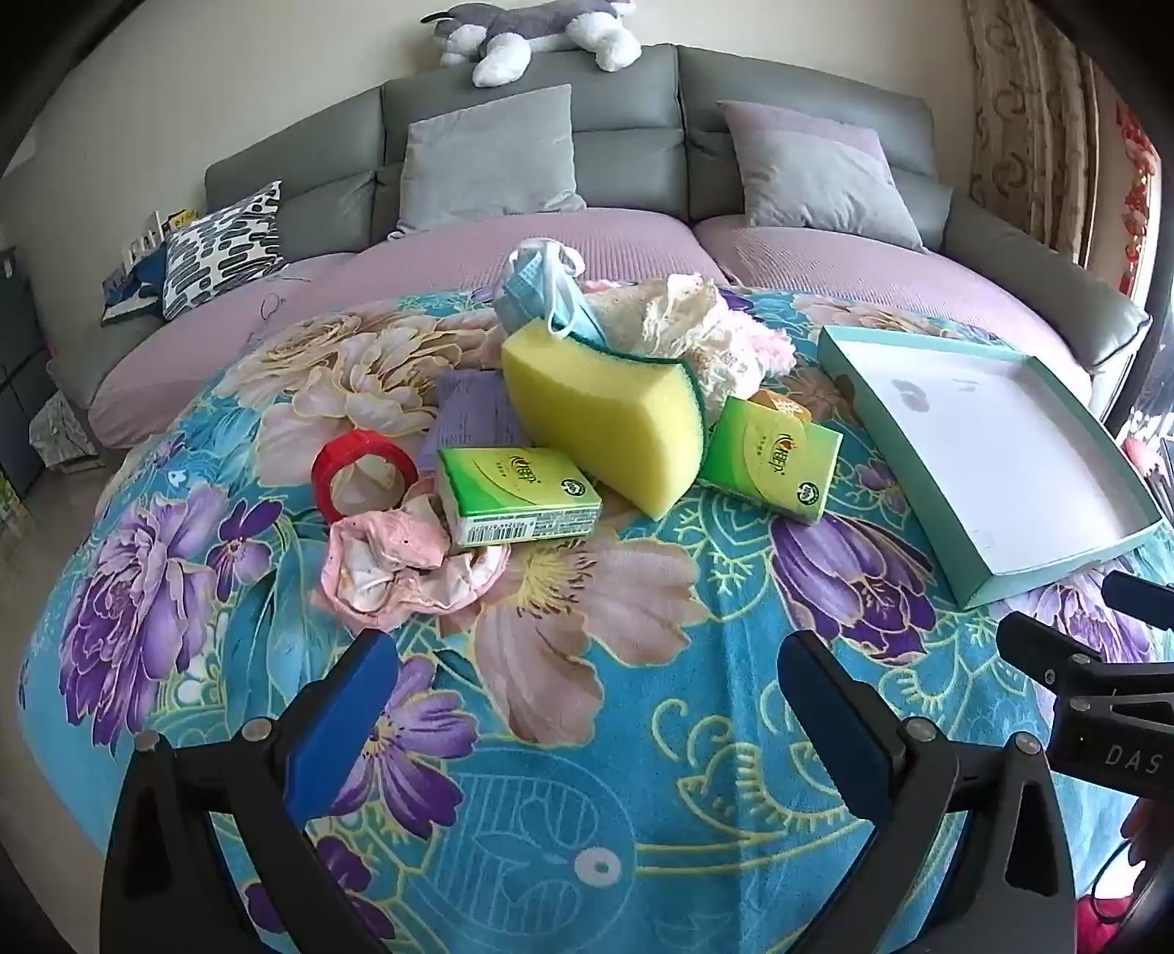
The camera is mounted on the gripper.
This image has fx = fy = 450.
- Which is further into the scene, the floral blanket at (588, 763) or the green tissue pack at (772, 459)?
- the green tissue pack
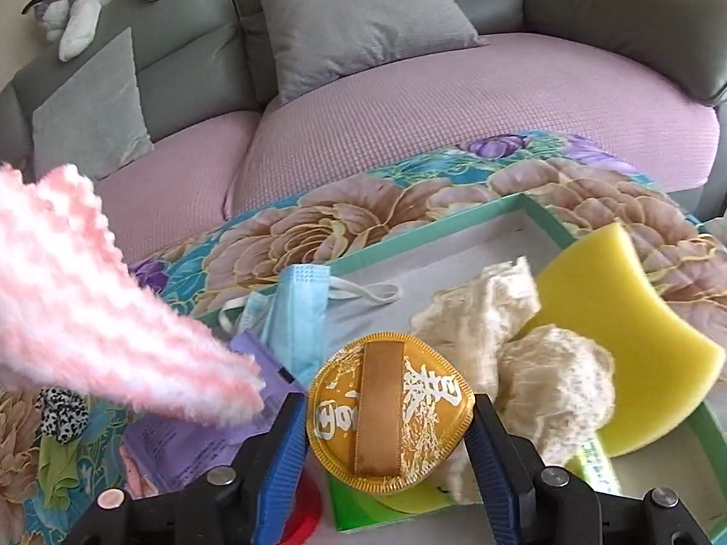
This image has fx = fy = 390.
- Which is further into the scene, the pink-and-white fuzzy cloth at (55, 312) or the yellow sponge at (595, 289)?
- the yellow sponge
